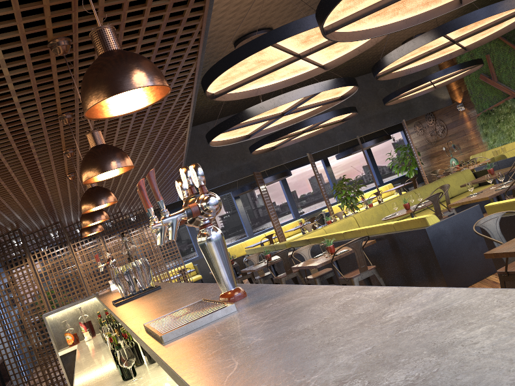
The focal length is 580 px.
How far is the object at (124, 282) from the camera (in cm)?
345.9
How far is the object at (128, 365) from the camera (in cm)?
343.4
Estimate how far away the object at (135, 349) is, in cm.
387.2
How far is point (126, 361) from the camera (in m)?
3.52
